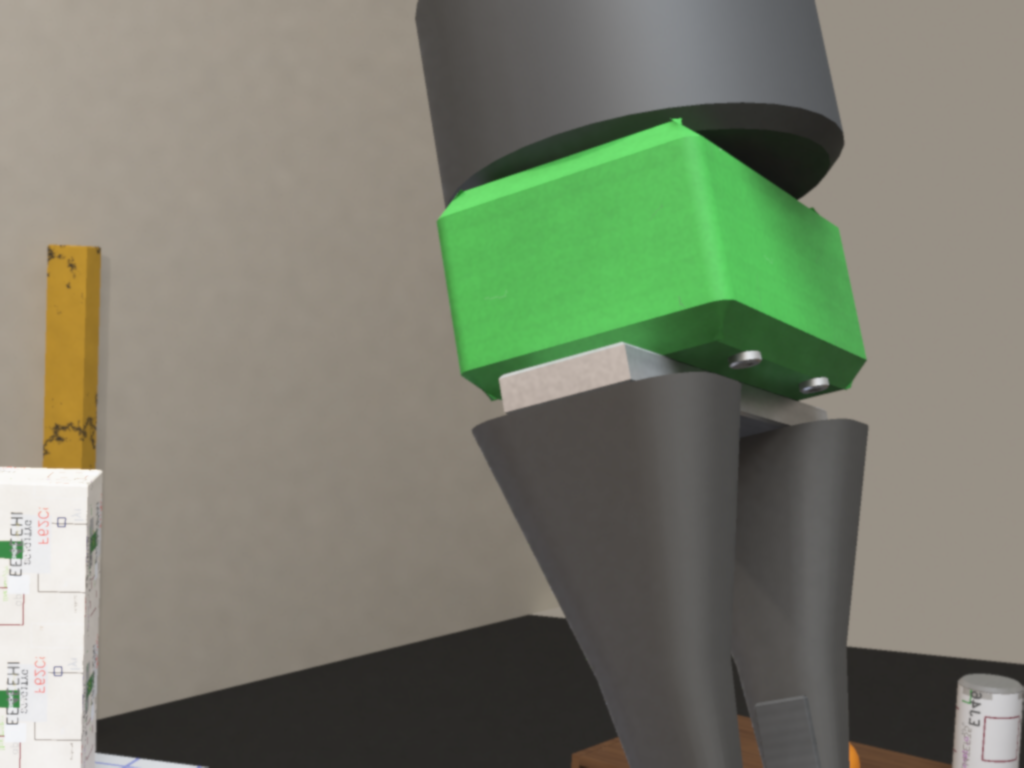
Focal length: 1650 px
In terms of distance from the camera, by what margin does the point at (944, 669) exceed the point at (94, 70)? Give it in m. approximately 1.07 m
Find the distance between the point at (799, 681) and the camera. Give it in m. approximately 0.28 m
Depth estimate for the point at (732, 57), please. Give it in m. approximately 0.25 m
Need depth of the point at (86, 273) from the camera. Give it in m. approximately 3.77 m
does the point at (163, 226) sit further than 2 m away from the lens yes
what is distance between the point at (163, 226) and the point at (86, 273)
Give it in m. approximately 0.34 m
Give the depth of the point at (209, 355) relative to the camera. Give it in m. approximately 4.21 m
Please give distance of the point at (209, 355) from the point at (732, 57). Give it in m. approximately 4.04 m
